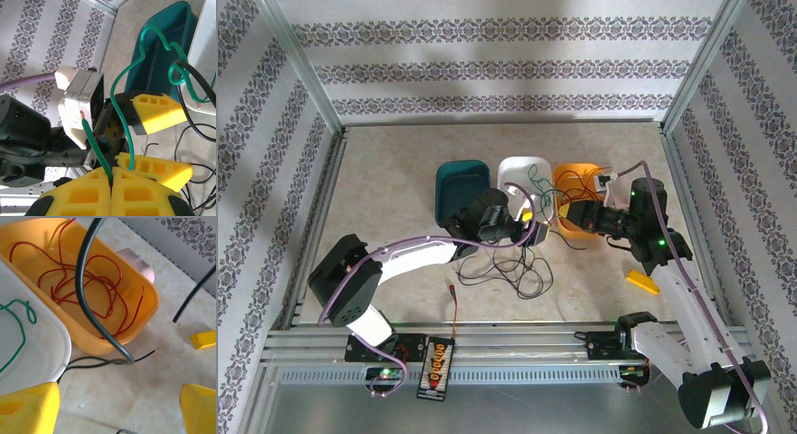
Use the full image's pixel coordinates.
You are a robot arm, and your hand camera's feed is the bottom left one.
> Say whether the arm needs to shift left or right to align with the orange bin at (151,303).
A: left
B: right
B
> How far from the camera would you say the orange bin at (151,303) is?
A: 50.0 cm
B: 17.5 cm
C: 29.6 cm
C
